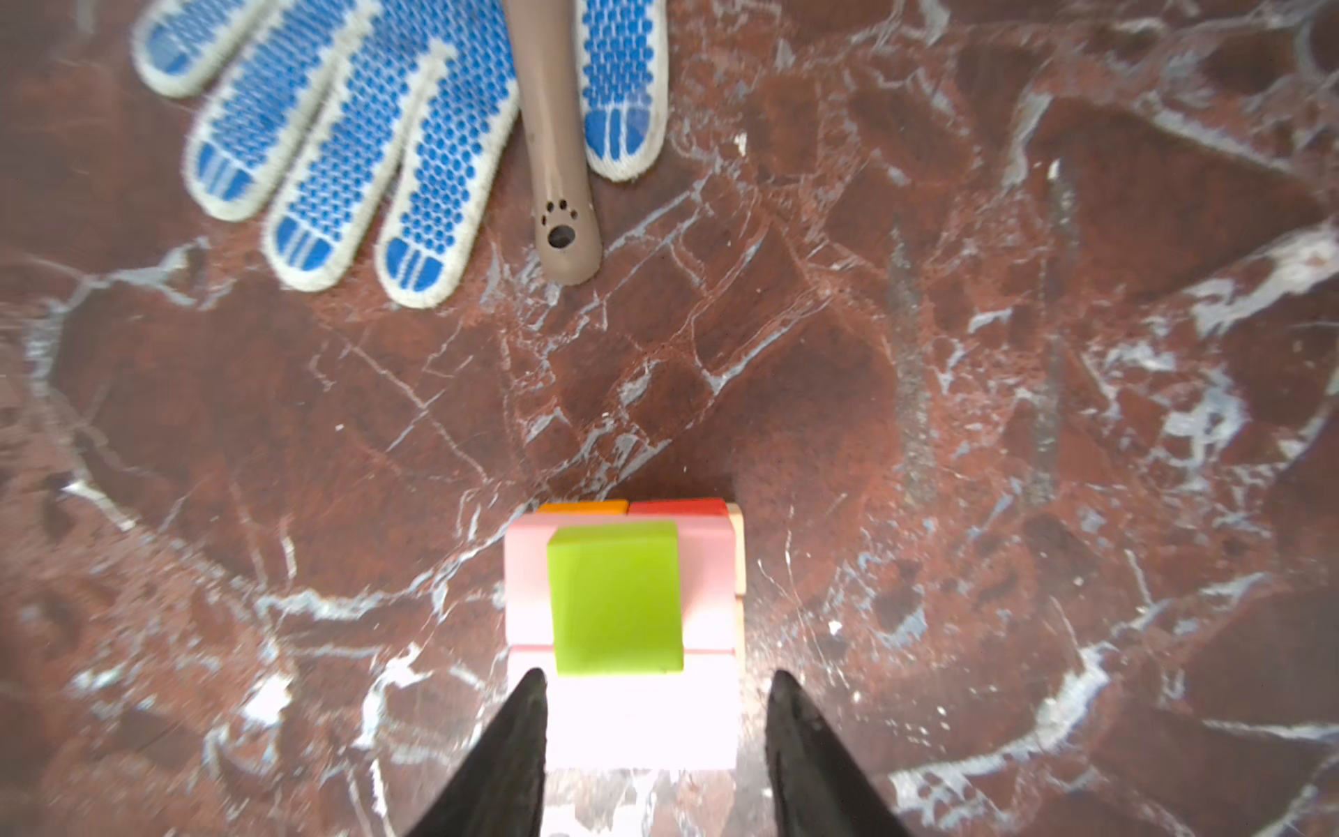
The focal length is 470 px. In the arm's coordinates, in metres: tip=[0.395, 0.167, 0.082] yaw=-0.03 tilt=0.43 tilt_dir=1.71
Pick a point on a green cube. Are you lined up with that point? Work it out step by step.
Green cube: pixel (611, 565)
Spot straight below the gripper: (652, 654)
Gap right in the picture ≈ -0.010 m
Gap up in the picture ≈ 0.020 m
Picture right, in the arm's axes = (cos(yaw), sin(yaw)) = (cos(-0.03), sin(-0.03)) = (1.000, -0.030)
Picture up, in the arm's axes = (-sin(yaw), cos(yaw)) = (0.030, 1.000)
Move = gap right · picture right + gap up · picture up = -0.010 · (1.000, -0.030) + 0.020 · (0.030, 1.000) = (-0.009, 0.020) m
New position = tip + move = (0.395, 0.167) + (-0.009, 0.020) = (0.386, 0.187) m
Length of the move = √((-0.009)² + 0.020²) = 0.022 m
Lined up (within 0.02 m)? 0.022 ≥ 0.02, so no
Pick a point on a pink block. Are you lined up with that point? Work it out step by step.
Pink block: pixel (704, 533)
Spot straight below the gripper: (652, 654)
Gap right in the picture ≈ 0.012 m
Gap up in the picture ≈ 0.022 m
Picture right, in the arm's axes = (cos(yaw), sin(yaw)) = (cos(-0.03), sin(-0.03)) = (1.000, -0.030)
Picture up, in the arm's axes = (-sin(yaw), cos(yaw)) = (0.030, 1.000)
Move = gap right · picture right + gap up · picture up = 0.012 · (1.000, -0.030) + 0.022 · (0.030, 1.000) = (0.013, 0.022) m
New position = tip + move = (0.395, 0.167) + (0.013, 0.022) = (0.408, 0.189) m
Length of the move = √(0.013² + 0.022²) = 0.026 m
Lined up (within 0.02 m)? 0.026 ≥ 0.02, so no
